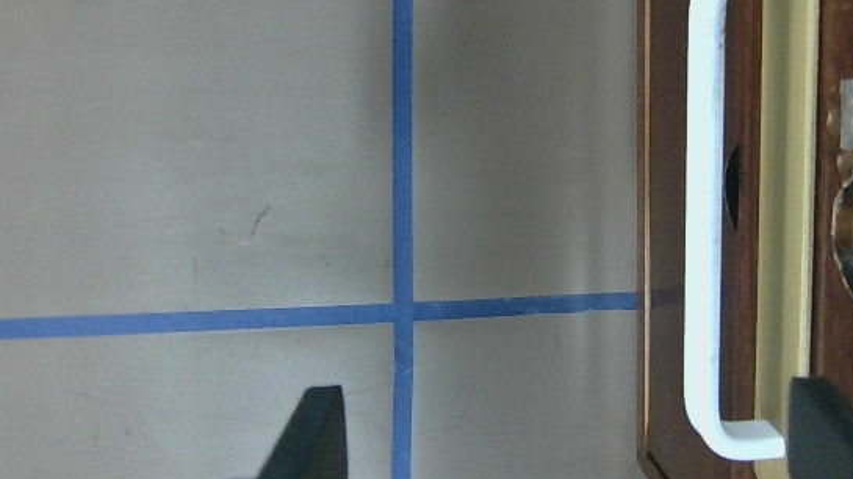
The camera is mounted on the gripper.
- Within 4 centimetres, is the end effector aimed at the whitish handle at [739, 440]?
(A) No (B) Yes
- (A) No
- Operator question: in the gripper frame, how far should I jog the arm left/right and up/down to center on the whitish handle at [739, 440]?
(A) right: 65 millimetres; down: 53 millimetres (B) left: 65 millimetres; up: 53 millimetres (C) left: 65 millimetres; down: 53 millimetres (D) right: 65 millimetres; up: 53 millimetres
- (A) right: 65 millimetres; down: 53 millimetres
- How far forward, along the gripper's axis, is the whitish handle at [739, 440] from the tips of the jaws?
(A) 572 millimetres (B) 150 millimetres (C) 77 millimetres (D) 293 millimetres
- (C) 77 millimetres
